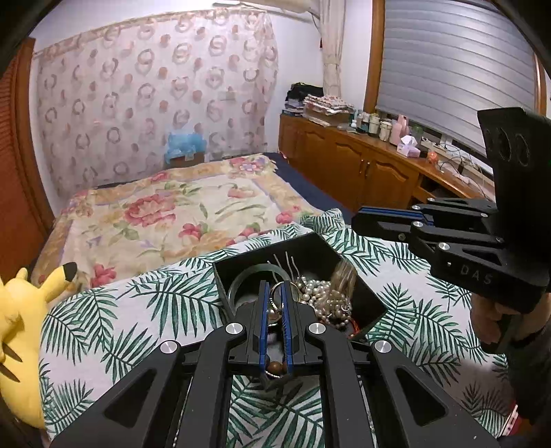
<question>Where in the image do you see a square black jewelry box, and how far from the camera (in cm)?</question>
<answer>(312, 246), 25.4 centimeters</answer>
